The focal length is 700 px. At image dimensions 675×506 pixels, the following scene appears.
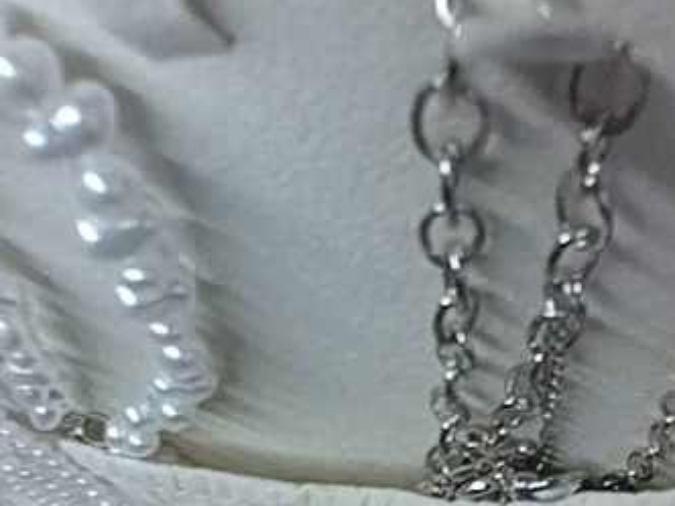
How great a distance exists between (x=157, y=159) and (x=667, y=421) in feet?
0.218

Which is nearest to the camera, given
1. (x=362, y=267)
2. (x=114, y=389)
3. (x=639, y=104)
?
(x=639, y=104)

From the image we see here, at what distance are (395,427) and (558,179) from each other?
0.157 ft

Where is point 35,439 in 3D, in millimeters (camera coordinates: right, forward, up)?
(-55, 114, -33)

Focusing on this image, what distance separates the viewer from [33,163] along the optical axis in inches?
2.46

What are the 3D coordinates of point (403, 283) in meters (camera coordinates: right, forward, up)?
(0.007, 0.069, -0.003)

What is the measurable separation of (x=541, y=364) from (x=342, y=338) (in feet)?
0.074

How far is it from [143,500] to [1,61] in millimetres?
91

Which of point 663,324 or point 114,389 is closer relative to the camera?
point 663,324

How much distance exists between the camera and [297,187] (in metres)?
0.062

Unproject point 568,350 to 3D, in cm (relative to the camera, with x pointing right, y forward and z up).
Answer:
(2.5, 7.2, -1.0)

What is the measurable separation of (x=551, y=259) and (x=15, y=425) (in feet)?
0.319

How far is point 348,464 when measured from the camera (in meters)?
0.102

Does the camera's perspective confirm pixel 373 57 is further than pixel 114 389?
No

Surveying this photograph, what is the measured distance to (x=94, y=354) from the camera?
92mm

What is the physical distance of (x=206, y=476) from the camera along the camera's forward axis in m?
0.104

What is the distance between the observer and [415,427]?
9.0cm

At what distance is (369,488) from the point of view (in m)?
0.102

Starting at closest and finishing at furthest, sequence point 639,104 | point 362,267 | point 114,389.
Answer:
point 639,104 → point 362,267 → point 114,389

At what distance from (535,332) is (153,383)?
53 mm

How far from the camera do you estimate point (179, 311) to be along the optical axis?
0.256 ft

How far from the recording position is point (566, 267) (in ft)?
0.205

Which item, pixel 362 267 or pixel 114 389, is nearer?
pixel 362 267
